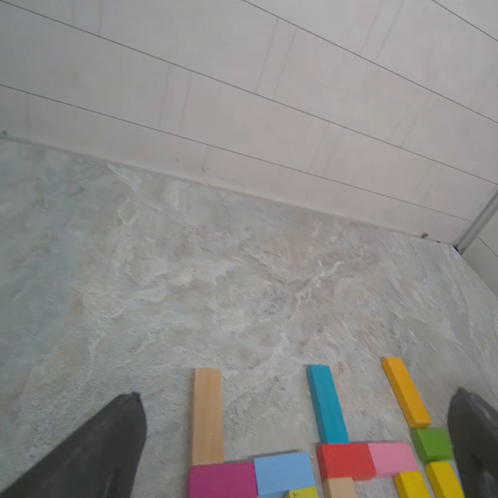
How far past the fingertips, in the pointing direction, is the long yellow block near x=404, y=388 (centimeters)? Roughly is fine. 24 centimeters
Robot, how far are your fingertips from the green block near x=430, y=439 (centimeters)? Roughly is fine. 41 centimeters
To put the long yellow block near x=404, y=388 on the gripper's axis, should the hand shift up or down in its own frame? down
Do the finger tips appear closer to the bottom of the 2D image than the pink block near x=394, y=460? nope
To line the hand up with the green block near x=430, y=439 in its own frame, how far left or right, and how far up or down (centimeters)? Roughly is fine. 16 centimeters right, then 33 centimeters down
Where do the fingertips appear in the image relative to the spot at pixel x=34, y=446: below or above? above
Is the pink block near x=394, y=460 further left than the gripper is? nope
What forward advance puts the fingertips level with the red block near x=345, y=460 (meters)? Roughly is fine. 0.14 meters
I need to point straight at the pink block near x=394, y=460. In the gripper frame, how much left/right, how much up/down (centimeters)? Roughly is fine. 11 centimeters right, then 31 centimeters down
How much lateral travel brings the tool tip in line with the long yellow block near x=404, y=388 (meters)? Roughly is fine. 0.15 meters right
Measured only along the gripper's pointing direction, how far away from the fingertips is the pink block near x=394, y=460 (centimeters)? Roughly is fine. 15 centimeters
